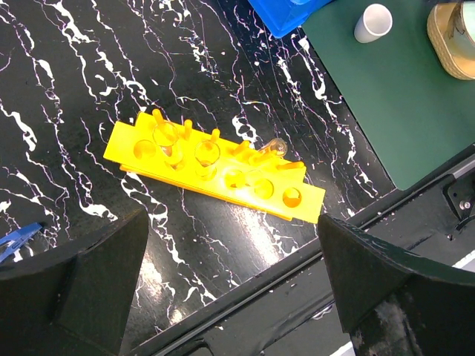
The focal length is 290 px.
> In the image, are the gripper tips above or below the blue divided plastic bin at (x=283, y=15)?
below
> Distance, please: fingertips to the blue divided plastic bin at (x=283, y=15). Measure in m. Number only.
0.321
